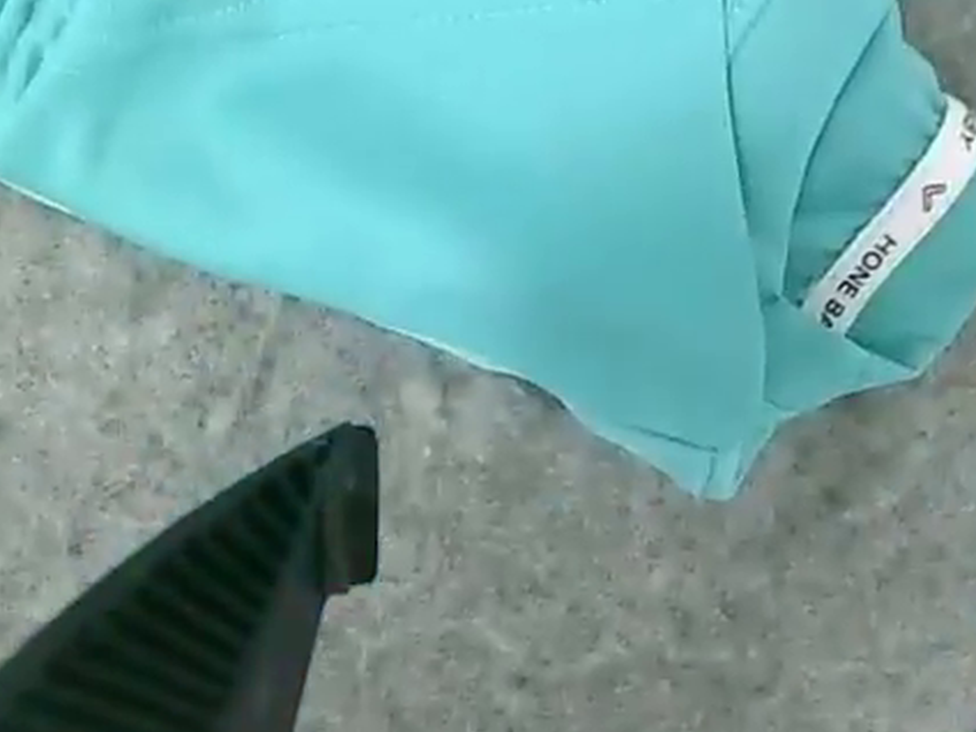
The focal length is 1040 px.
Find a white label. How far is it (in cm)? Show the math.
Position in the image: (894, 219)
Endpoints: (825, 327), (973, 116)
Size in the image = √((973 - 825)² + (327 - 116)²) = 258 px
True size ≈ 4.7 cm
Depth = focal length × true size / size in the image = 1040 × 4.7 / 258 = 18.9 cm
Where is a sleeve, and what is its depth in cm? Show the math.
Position in the image: (447, 127)
Endpoints: (22, 189), (735, 164)
Size in the image = √((735 - 22)² + (189 - 164)²) = 713 px
True size ≈ 12.8 cm
Depth = focal length × true size / size in the image = 1040 × 12.8 / 713 = 18.7 cm
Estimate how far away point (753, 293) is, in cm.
19.5
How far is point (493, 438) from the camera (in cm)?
21.8
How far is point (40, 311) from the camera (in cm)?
19.9
